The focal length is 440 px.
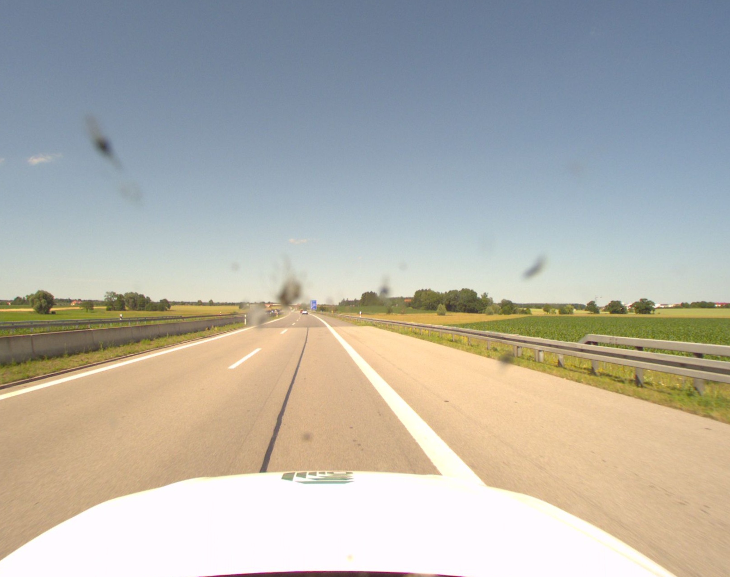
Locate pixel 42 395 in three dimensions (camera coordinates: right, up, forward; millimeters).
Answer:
(-6315, -2070, 7706)

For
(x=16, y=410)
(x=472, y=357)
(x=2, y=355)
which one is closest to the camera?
(x=16, y=410)

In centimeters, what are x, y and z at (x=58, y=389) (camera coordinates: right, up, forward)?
(-645, -210, 834)

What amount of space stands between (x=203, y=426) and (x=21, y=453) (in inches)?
80.8

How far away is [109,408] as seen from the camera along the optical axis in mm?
6611

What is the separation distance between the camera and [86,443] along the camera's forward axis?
475 cm

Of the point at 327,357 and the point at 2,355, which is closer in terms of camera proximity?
the point at 2,355

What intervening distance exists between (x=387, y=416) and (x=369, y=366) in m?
5.94

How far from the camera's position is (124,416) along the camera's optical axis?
6.11 m

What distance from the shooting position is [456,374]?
10.5 metres

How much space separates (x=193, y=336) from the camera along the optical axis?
24.8 metres

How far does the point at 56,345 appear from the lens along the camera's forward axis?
42.0 feet

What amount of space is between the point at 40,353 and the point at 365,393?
411 inches

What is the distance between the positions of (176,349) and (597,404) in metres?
15.5

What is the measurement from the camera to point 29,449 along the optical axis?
177 inches

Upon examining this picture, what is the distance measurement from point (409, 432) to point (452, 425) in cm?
68

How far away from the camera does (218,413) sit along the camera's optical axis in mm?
6307

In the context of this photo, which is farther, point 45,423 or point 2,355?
point 2,355

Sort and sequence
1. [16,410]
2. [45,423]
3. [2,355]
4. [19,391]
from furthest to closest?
[2,355], [19,391], [16,410], [45,423]

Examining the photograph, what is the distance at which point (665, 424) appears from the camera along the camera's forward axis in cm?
607

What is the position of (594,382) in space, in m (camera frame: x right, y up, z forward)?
(4.44, -1.86, 9.18)

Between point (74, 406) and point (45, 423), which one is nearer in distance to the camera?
point (45, 423)

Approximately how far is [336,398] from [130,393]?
4.06 metres
